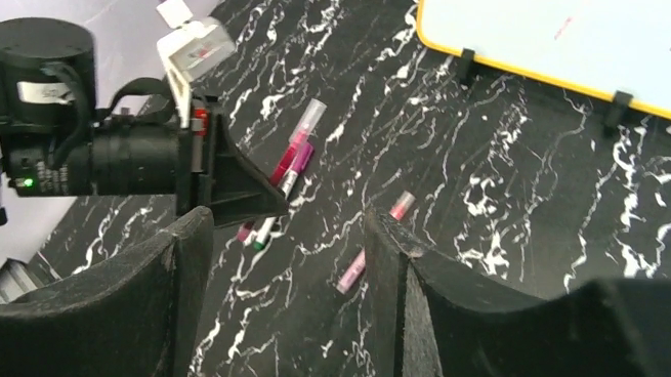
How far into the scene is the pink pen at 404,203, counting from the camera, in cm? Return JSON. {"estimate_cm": 44.9}
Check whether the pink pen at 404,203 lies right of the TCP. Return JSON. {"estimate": true}
